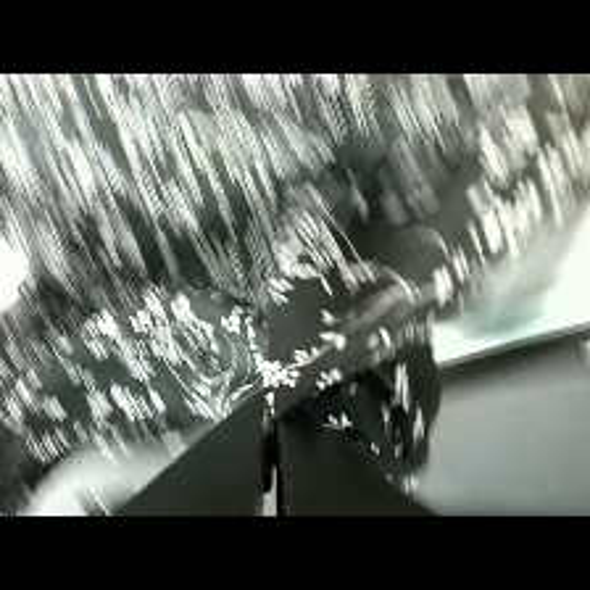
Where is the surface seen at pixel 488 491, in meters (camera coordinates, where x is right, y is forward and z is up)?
(0.137, 0.357, -0.096)

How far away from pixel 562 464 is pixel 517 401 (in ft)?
0.144

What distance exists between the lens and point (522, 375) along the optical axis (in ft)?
0.988

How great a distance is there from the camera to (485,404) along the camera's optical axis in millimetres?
323

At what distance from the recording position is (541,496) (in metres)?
0.339

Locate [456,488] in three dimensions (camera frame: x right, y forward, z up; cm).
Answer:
(12.2, 36.9, -9.8)

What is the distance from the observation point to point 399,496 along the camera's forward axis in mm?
110

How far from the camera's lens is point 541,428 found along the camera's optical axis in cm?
31.4

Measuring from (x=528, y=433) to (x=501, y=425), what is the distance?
0.013m

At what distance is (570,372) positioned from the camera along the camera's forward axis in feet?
0.942

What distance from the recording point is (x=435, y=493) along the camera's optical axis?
37.9cm

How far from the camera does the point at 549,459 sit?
1.056 feet

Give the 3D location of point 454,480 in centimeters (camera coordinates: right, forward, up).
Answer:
(11.9, 36.6, -9.2)

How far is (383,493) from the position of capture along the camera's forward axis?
110 mm
